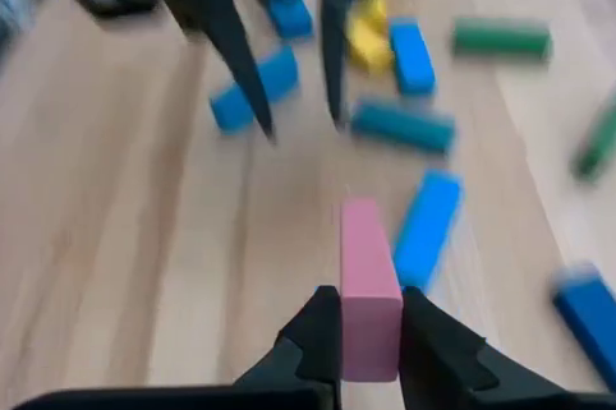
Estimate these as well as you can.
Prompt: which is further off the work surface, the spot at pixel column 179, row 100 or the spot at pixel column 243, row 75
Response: the spot at pixel column 243, row 75

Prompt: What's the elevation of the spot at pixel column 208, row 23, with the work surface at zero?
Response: 11.8 centimetres

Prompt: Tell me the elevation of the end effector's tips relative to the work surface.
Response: 11.8 centimetres

